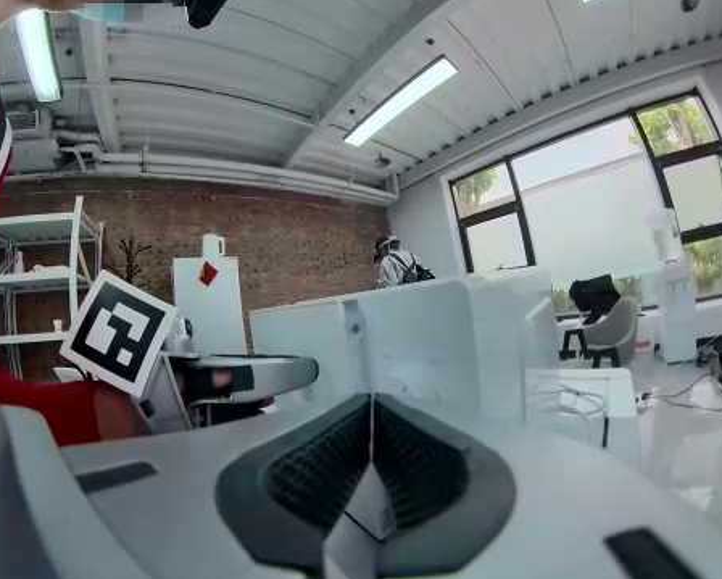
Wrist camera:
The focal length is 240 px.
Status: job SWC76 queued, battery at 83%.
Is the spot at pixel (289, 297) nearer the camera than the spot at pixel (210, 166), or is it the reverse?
The spot at pixel (210, 166).
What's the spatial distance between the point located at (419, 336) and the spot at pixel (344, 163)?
3.41 m.
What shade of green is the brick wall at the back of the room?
It isn't green; it's reddish-brown.
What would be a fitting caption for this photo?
Gripper's view of a bright industrial-style office
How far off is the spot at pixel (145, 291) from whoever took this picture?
1.90 m.
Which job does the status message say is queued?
SWC76
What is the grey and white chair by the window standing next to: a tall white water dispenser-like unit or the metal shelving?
The tall white dispenser-like unit
